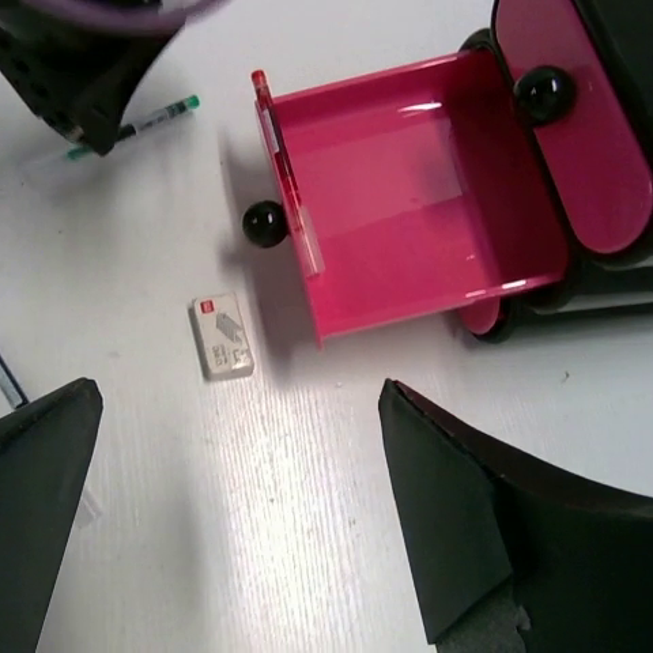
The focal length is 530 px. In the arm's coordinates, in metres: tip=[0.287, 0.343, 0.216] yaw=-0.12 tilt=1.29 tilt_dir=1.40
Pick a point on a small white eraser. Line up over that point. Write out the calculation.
Small white eraser: at (221, 332)
Spot straight below the gripper: (197, 483)
Error right in the image ≈ 0.009 m
Error up in the image ≈ 0.094 m
Image right, in the arm's axes = (cos(yaw), sin(yaw)) = (cos(-0.12), sin(-0.12)) = (0.993, -0.120)
Image up, in the arm's axes = (-sin(yaw), cos(yaw)) = (0.120, 0.993)
Move = error right × image right + error up × image up = 0.009 × (0.993, -0.120) + 0.094 × (0.120, 0.993) = (0.020, 0.092) m
Target = tip + move = (0.287, 0.343) + (0.020, 0.092) = (0.307, 0.435) m
Distance to move = √(0.020² + 0.092²) = 0.094 m
Lined up already (within 0.02 m)? 0.094 ≥ 0.02, so no
